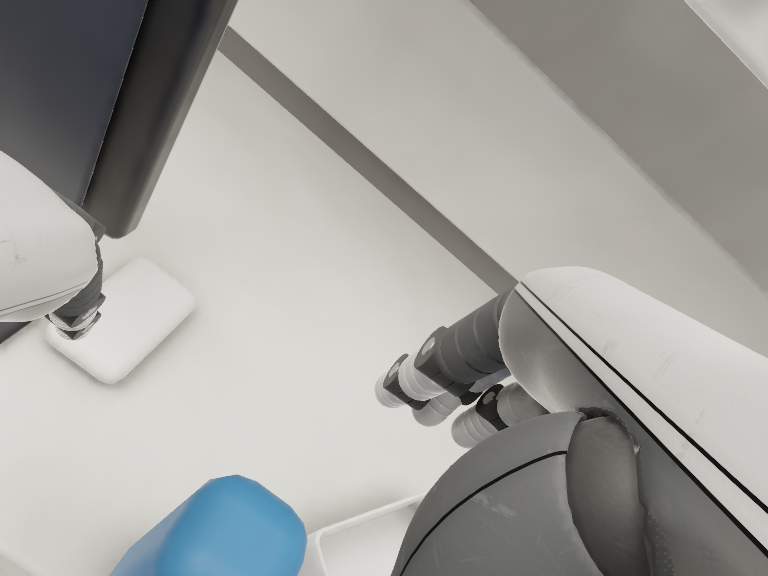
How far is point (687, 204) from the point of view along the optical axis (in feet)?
3.48

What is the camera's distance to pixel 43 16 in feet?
1.08

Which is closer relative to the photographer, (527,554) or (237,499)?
(527,554)

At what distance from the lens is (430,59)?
2.790ft

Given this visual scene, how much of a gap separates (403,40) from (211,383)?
2.000ft

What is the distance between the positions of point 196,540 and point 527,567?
27.7 centimetres

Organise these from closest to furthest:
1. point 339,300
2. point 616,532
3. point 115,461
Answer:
point 616,532, point 115,461, point 339,300

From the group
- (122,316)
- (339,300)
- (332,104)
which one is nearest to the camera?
(122,316)

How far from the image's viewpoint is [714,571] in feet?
0.23

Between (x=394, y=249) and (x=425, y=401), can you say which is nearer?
(x=425, y=401)

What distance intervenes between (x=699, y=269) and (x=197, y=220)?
2.693 ft

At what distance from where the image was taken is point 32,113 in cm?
37.9

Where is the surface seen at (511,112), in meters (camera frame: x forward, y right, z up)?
(0.855, 0.208, 0.286)

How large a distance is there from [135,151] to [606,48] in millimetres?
887

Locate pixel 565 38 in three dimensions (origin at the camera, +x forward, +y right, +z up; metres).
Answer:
(0.966, 0.334, 0.460)

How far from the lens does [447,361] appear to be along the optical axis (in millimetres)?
209

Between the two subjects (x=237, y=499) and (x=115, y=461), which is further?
(x=115, y=461)

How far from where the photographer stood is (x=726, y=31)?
1.326ft

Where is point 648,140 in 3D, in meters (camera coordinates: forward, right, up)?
(1.017, 0.513, 0.286)

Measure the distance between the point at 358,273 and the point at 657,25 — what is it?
67.5 cm

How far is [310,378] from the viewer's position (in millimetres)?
694

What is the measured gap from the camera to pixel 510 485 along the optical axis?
0.10 meters

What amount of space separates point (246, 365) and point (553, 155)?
595mm
